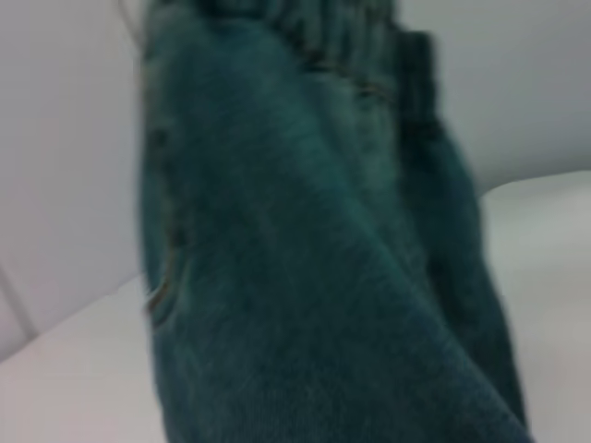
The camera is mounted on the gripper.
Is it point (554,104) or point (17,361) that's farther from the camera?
Point (17,361), I'd say.

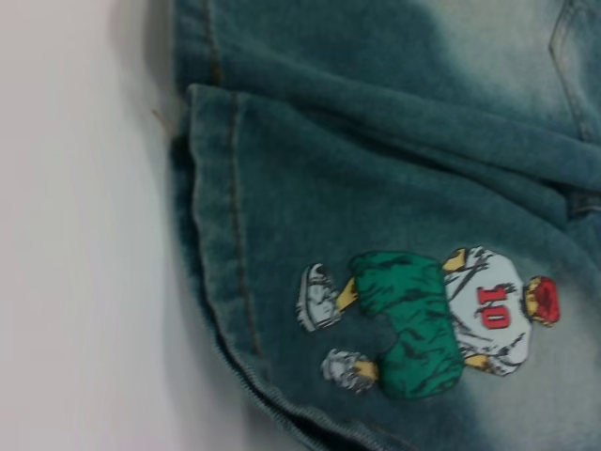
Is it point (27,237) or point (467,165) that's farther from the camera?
Point (467,165), I'd say.

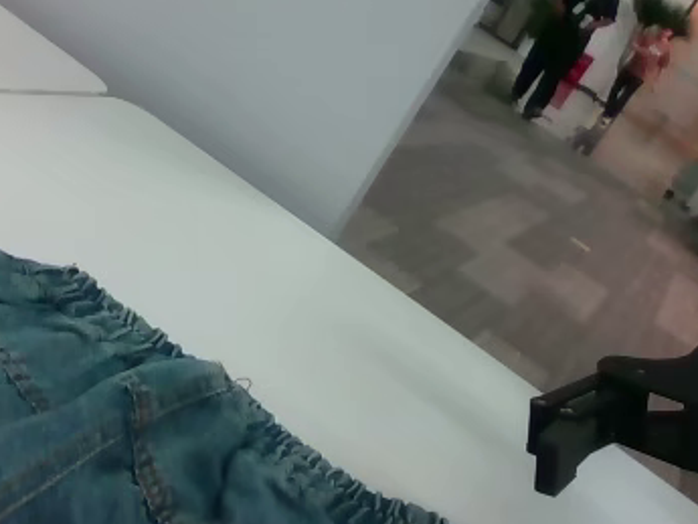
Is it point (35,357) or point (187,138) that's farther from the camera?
Point (187,138), I'd say.

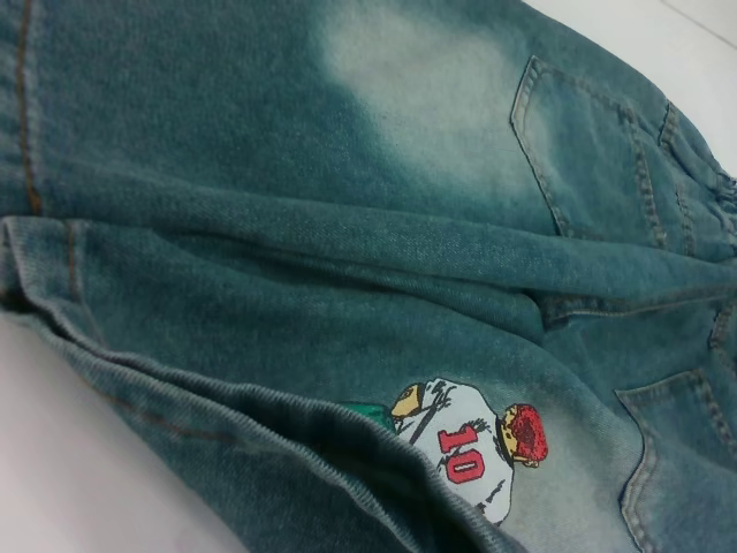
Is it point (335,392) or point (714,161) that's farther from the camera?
Point (714,161), I'd say.

